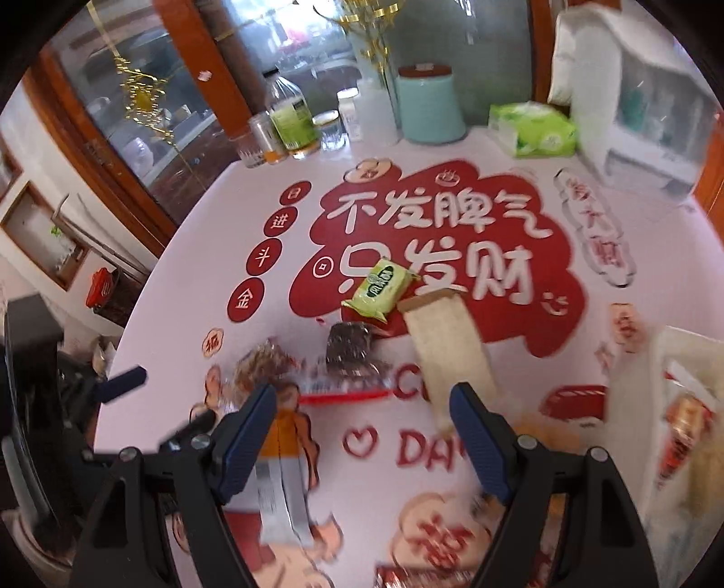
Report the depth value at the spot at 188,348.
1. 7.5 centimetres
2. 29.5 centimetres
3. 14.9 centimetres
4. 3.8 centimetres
2
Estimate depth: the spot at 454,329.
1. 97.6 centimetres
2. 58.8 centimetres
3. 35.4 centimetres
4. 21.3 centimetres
4
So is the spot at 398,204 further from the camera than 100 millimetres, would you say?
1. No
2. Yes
2
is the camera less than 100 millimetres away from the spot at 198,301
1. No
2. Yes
1
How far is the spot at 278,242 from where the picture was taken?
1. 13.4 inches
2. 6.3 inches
1
